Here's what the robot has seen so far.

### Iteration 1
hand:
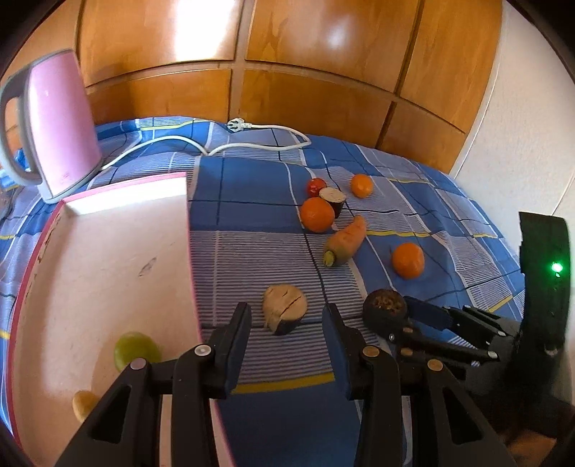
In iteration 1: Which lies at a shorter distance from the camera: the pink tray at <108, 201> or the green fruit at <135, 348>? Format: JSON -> {"result": "green fruit"}
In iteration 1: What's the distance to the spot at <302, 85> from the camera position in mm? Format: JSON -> {"result_mm": 372}

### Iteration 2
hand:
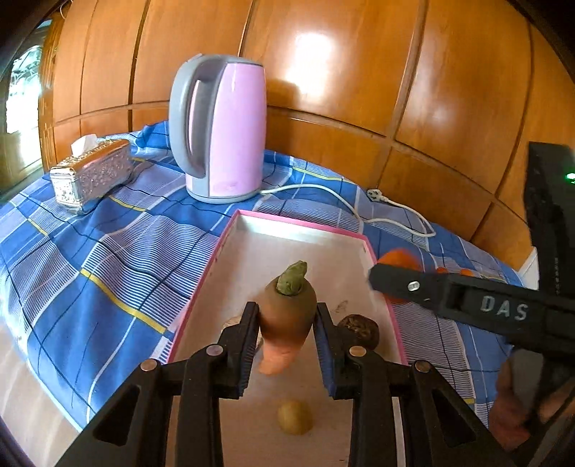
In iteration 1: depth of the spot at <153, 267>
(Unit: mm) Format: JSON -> {"result_mm": 166}
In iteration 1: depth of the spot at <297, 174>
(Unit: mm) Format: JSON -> {"result_mm": 311}
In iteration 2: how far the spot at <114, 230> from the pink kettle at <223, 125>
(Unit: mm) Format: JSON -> {"result_mm": 219}
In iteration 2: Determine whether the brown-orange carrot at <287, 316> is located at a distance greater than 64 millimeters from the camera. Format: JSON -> {"result": true}
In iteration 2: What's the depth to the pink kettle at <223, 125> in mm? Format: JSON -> {"result_mm": 268}
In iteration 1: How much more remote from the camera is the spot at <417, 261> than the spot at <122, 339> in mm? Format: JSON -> {"result_mm": 103}
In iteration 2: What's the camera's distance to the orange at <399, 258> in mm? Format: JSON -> {"result_mm": 135}
